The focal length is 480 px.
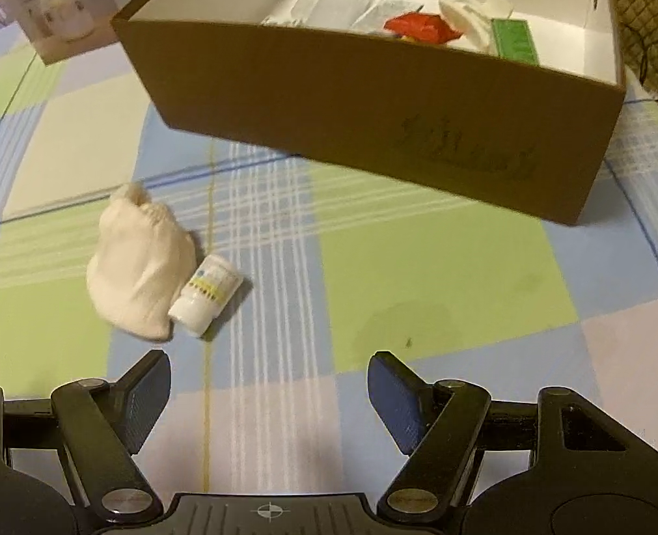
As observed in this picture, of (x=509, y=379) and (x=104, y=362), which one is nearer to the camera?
(x=509, y=379)

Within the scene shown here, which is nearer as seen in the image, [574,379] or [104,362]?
[574,379]

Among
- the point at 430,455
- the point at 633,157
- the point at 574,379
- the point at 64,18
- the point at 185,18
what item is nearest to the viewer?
the point at 430,455

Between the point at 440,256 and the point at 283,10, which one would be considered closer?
the point at 440,256

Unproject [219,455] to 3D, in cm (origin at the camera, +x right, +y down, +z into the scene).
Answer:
(-5.9, 10.5, 25.2)

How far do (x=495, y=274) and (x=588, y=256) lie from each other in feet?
0.216

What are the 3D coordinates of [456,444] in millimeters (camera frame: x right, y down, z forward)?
(22, 29, 75)

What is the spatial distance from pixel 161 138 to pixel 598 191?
1.153 feet

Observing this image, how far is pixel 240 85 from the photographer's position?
0.309 m

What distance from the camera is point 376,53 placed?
0.240m

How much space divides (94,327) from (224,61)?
0.660 feet

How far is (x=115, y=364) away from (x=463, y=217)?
0.806 ft

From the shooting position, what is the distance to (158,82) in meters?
0.342

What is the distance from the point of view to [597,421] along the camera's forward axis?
76 mm

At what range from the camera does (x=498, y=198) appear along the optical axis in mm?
302

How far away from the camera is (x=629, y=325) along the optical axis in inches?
9.92

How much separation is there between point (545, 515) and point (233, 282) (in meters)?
0.254

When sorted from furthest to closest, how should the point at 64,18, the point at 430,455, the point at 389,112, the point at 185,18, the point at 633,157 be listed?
1. the point at 64,18
2. the point at 185,18
3. the point at 633,157
4. the point at 389,112
5. the point at 430,455

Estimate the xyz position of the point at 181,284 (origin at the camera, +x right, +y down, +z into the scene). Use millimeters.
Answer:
(-91, 11, 294)

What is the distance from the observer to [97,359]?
11.54 inches

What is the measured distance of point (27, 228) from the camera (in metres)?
0.366

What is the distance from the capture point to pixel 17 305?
0.325 meters

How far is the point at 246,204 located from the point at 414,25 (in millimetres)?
208
